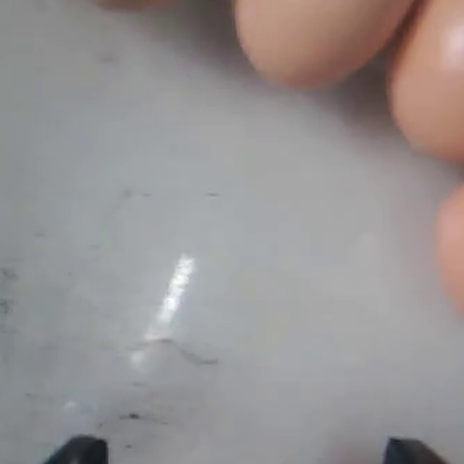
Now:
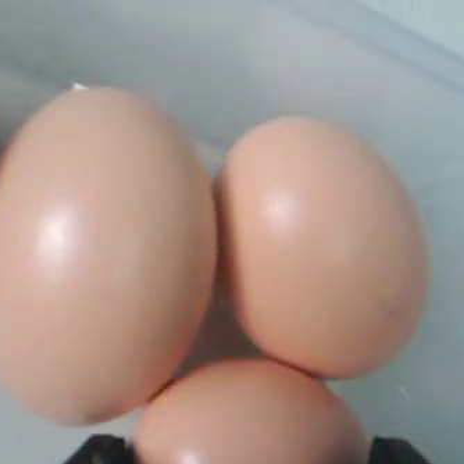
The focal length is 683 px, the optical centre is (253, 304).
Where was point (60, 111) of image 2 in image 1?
out of view
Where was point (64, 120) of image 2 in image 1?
out of view
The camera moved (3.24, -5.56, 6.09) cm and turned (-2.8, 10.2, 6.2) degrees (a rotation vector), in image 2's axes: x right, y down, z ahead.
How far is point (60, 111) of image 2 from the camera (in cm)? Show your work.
Match in image 1: out of view, so can't triangulate
Depth by eye: about 10.5 cm
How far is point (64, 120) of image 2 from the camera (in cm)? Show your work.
Match in image 1: out of view, so can't triangulate
Depth by eye: about 10.3 cm
